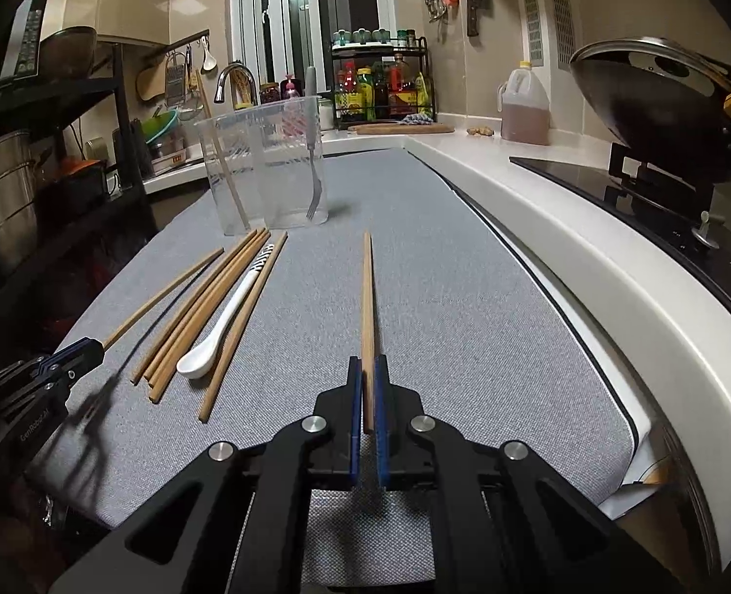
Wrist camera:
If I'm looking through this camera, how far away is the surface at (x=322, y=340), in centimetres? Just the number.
18.9
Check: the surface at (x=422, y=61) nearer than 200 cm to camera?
Yes.
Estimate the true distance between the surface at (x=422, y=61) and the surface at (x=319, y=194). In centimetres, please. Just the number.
110.5
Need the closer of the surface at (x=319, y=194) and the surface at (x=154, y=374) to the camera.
surface at (x=154, y=374)
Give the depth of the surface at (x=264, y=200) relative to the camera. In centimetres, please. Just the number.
33.8
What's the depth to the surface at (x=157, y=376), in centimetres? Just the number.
15.9
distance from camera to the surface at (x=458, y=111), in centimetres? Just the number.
83.0
